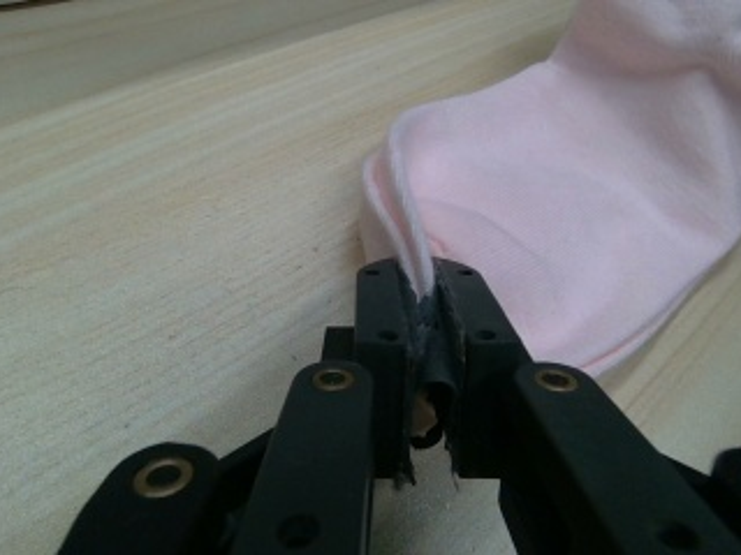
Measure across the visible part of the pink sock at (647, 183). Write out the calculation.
Real size ≈ 8.2 cm
Opposite edges: (547, 60), (712, 263)
Apparent size = √((712 − 547)² + (263 − 60)²) = 262 px
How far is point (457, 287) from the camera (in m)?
0.087
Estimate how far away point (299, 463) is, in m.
0.053
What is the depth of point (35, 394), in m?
0.094
